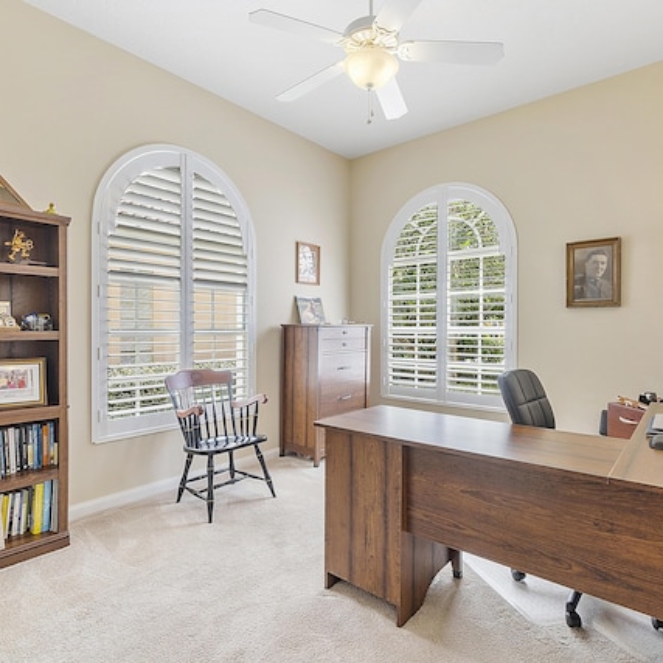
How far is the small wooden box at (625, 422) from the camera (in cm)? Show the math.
Edge pixels: (606, 410), (645, 410)
Real span ≈ 23.0 cm
Span in the image = 645 - 606 = 39 px
Focal length ≈ 450 px
Depth = focal length * real span / span in the image = 450 * 23.0 / 39 = 265.4 cm
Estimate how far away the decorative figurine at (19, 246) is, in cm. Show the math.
Edge pixels: (19, 229), (19, 263)
Real span ≈ 18.4 cm
Span in the image = 263 - 229 = 34 px
Depth = focal length * real span / span in the image = 450 * 18.4 / 34 = 243.5 cm
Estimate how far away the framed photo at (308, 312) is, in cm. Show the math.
Edge pixels: (296, 310), (323, 310)
Real span ≈ 26.6 cm
Span in the image = 323 - 296 = 27 px
Depth = focal length * real span / span in the image = 450 * 26.6 / 27 = 443.3 cm
